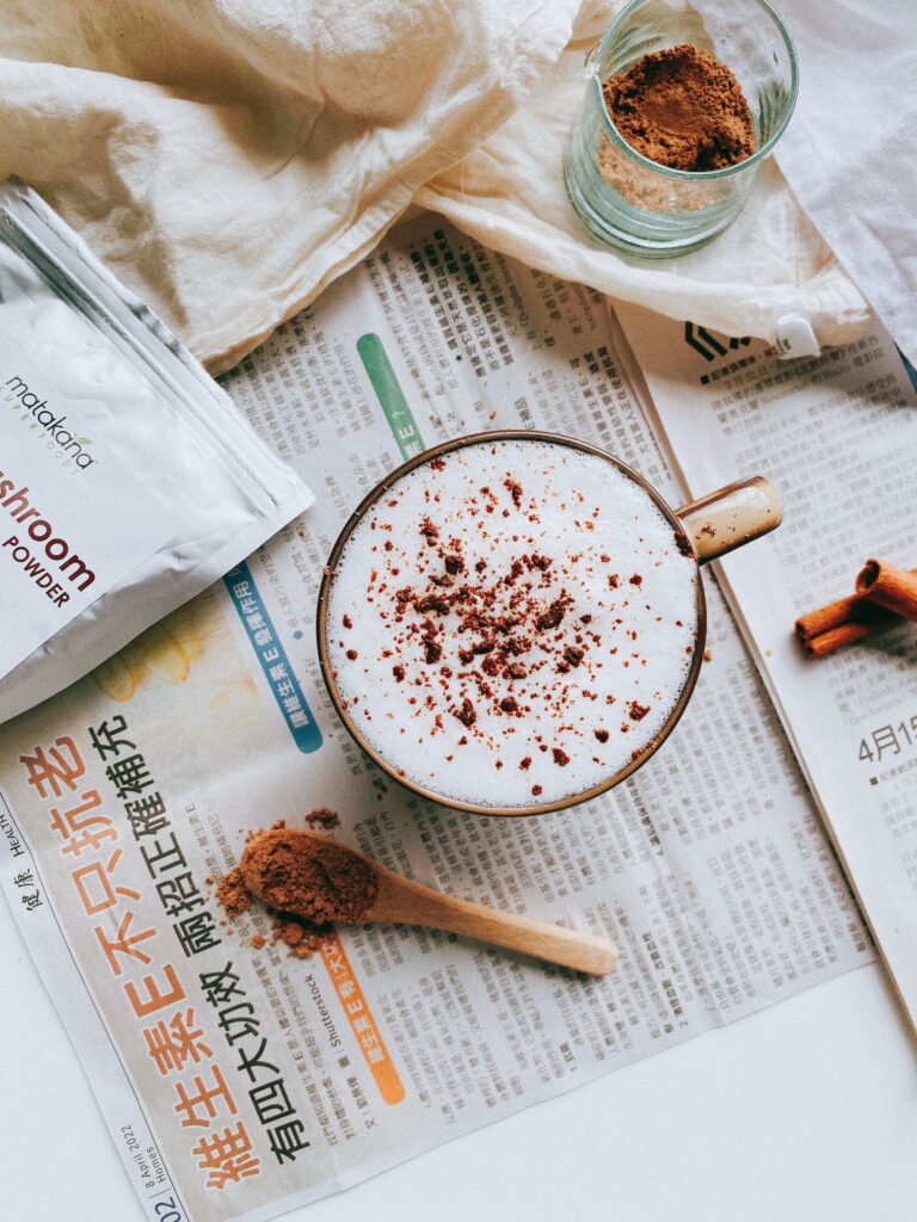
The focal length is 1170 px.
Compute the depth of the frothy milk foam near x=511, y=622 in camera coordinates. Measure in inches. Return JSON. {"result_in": 10.7}
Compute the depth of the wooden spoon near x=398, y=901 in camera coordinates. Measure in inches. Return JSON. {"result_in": 12.6}
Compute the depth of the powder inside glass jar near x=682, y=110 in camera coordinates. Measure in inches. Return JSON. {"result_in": 12.3}
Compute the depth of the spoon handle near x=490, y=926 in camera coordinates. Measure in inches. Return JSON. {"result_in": 12.7}
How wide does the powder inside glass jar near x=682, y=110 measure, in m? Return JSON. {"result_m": 0.042}
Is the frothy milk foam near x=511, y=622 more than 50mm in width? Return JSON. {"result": true}
